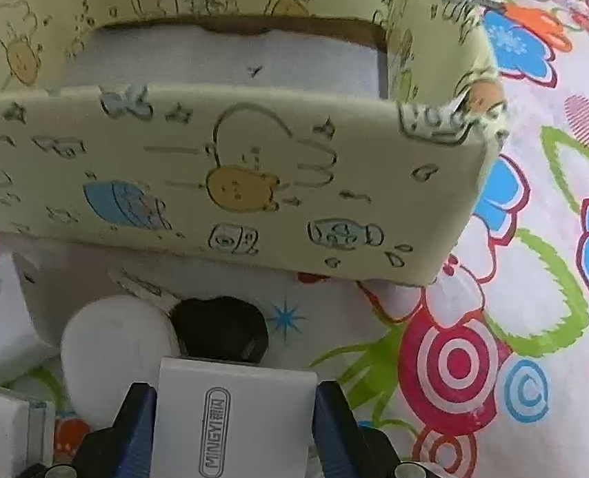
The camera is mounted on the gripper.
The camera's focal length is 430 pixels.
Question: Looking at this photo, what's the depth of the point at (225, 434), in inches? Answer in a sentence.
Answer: From the viewpoint of this photo, the point at (225, 434) is 4.2 inches away.

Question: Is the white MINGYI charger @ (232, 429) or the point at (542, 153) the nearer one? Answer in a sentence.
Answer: The nearer to the camera, of the white MINGYI charger @ (232, 429) and the point at (542, 153), is the white MINGYI charger @ (232, 429).

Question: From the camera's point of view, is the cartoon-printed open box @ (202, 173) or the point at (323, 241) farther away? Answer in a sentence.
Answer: When the point at (323, 241) and the cartoon-printed open box @ (202, 173) are compared by camera distance, the farther is the point at (323, 241).

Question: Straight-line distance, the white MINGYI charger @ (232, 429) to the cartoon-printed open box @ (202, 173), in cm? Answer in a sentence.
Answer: Measured in 3D, the distance from the white MINGYI charger @ (232, 429) to the cartoon-printed open box @ (202, 173) is 6.9 centimeters.

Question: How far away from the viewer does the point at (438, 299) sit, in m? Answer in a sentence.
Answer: Looking through the camera, the point at (438, 299) is about 0.172 meters away.

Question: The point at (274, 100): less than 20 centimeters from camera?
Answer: yes

